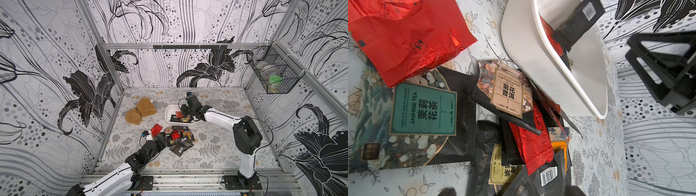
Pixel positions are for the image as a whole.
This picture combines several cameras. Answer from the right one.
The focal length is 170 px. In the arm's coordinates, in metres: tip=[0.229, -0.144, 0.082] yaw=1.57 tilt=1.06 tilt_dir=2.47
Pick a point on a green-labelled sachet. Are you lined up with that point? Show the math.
Green-labelled sachet: pixel (422, 112)
Spot straight below the gripper: (443, 180)
Offset right in the picture ≈ -0.026 m
Offset up in the picture ≈ 0.048 m
Picture right, in the arm's axes = (cos(yaw), sin(yaw)) = (cos(1.57), sin(1.57)) = (0.001, 1.000)
Picture up, in the arm's axes = (-sin(yaw), cos(yaw)) = (-1.000, 0.001)
Move = offset right × picture right + offset up × picture up = -0.026 × (0.001, 1.000) + 0.048 × (-1.000, 0.001) = (-0.048, -0.026) m
New position = tip + move = (0.229, -0.144) + (-0.048, -0.026) = (0.181, -0.170) m
Length of the move = √((-0.048)² + (-0.026)²) = 0.055 m
Lined up (within 0.02 m)? 0.055 ≥ 0.02, so no
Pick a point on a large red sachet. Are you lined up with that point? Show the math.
Large red sachet: pixel (404, 28)
Spot straight below the gripper: (443, 180)
Offset right in the picture ≈ -0.051 m
Offset up in the picture ≈ 0.099 m
Picture right, in the arm's axes = (cos(yaw), sin(yaw)) = (cos(1.57), sin(1.57)) = (0.001, 1.000)
Picture up, in the arm's axes = (-sin(yaw), cos(yaw)) = (-1.000, 0.001)
Move = offset right × picture right + offset up × picture up = -0.051 × (0.001, 1.000) + 0.099 × (-1.000, 0.001) = (-0.099, -0.051) m
New position = tip + move = (0.229, -0.144) + (-0.099, -0.051) = (0.130, -0.195) m
Length of the move = √((-0.099)² + (-0.051)²) = 0.111 m
Lined up (within 0.02 m)? 0.111 ≥ 0.02, so no
